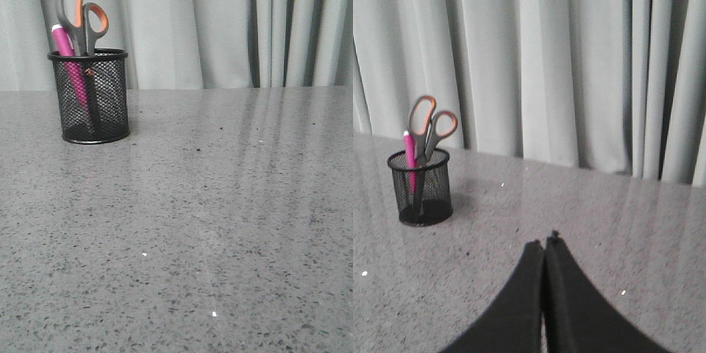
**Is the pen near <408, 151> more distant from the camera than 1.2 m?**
no

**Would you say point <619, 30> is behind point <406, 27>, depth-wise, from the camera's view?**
no

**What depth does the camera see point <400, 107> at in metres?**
0.893 m

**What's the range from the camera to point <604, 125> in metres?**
0.749 m

